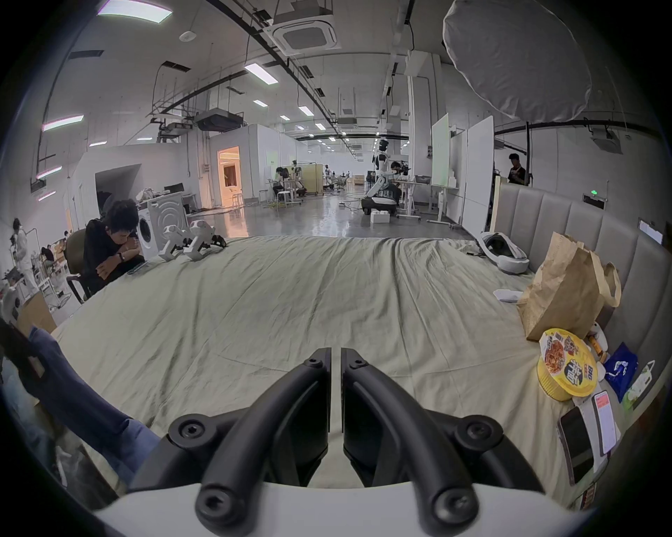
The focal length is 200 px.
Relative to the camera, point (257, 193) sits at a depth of 244.0 inches.
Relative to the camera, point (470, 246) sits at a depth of 32.1 inches.
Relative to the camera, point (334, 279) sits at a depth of 23.3 inches.
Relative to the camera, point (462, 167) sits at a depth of 106.0 inches.
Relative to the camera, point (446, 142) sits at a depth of 111.4 inches.
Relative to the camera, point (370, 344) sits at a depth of 14.2 inches.
